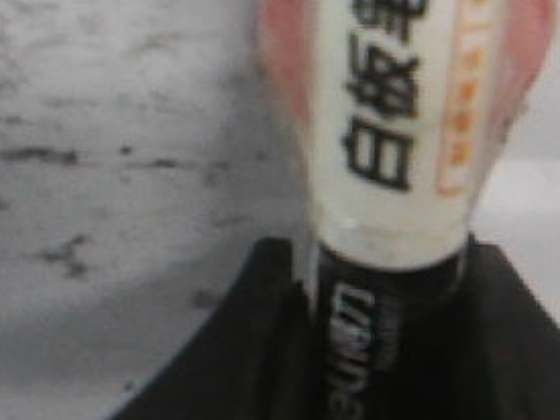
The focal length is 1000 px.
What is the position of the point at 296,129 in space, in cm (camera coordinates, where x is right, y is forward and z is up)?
(0.2, 10.0, 0.8)

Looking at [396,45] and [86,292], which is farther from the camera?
[86,292]

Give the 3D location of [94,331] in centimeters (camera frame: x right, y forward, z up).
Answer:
(-2.5, 14.2, -1.6)

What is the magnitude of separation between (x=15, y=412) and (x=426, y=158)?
3.37 inches

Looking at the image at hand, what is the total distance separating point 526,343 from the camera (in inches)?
3.76

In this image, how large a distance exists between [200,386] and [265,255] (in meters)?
0.031

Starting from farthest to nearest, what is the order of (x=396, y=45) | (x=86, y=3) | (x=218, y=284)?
(x=218, y=284) > (x=86, y=3) > (x=396, y=45)

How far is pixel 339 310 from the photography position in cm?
10.4

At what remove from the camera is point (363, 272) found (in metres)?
0.100

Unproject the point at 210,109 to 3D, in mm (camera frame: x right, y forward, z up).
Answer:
(-8, 119, 12)

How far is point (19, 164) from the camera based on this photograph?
124 mm

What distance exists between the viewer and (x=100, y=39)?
4.45 inches

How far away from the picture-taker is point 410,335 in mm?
104

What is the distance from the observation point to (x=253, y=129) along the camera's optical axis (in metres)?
0.121

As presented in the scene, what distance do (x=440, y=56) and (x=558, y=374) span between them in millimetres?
31

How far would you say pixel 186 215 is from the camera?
5.08 inches

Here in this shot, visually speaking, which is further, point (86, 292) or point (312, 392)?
point (86, 292)

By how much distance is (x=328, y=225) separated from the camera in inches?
3.94

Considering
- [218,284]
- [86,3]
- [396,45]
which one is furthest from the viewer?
[218,284]

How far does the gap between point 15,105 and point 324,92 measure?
0.044m

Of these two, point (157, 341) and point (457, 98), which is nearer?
point (457, 98)
